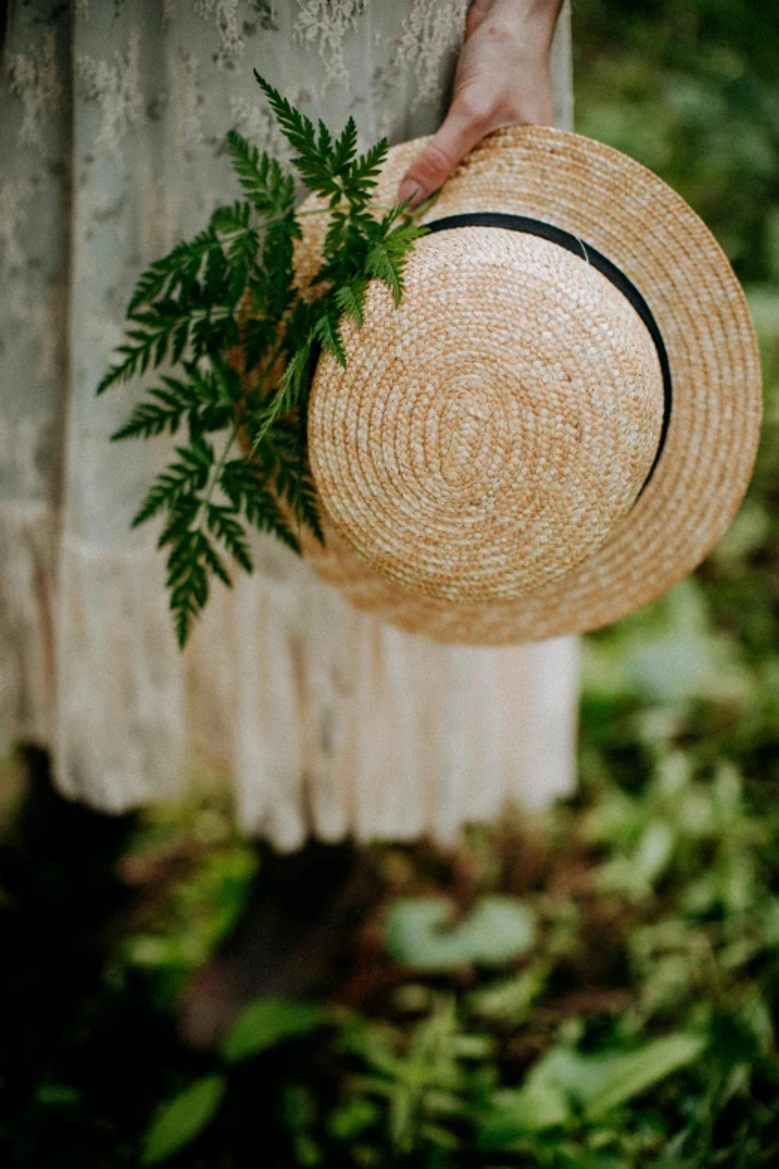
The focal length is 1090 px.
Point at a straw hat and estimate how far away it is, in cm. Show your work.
Position in the image: (533, 399)
Opposite edges: (439, 641), (623, 157)
Size in pixels = √((623 - 439)² + (641 - 157)²) = 518 px
Physical size ≈ 30.9 cm
Distance = focal length × physical size / size in pixels = 1090 × 30.9 / 518 = 65.0 cm
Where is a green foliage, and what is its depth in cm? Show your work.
Position in the image: (263, 333)
Opposite edges: (178, 638), (321, 123)
Size in pixels = √((321 - 178)² + (638 - 123)²) = 534 px
Physical size ≈ 32.8 cm
Distance = focal length × physical size / size in pixels = 1090 × 32.8 / 534 = 67.0 cm
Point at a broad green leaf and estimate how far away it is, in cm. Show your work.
Position in the image: (584, 1087)
Opposite edges: (482, 1126), (703, 1039)
Size in pixels = √((703 - 482)² + (1126 - 1039)²) = 238 px
Physical size ≈ 18.5 cm
Distance = focal length × physical size / size in pixels = 1090 × 18.5 / 238 = 84.7 cm
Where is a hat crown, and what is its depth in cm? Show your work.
Position in the image: (485, 418)
Opposite edges: (393, 580), (578, 257)
Size in pixels = √((578 - 393)² + (580 - 257)²) = 372 px
Physical size ≈ 21.5 cm
Distance = focal length × physical size / size in pixels = 1090 × 21.5 / 372 = 63.0 cm
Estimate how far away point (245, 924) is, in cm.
110.0
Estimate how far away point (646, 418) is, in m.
0.63
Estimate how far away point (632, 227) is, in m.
0.68
